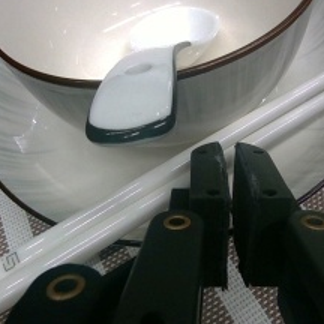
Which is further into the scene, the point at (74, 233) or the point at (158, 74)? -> The point at (74, 233)
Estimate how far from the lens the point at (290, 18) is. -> 8.5cm
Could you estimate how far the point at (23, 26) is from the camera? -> 12.6cm
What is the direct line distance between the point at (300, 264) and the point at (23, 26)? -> 12.3cm
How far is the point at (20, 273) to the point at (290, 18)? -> 9.8cm
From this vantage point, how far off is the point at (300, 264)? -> 5.9cm
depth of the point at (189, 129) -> 9.5cm
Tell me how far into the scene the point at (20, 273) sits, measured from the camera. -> 8.8cm
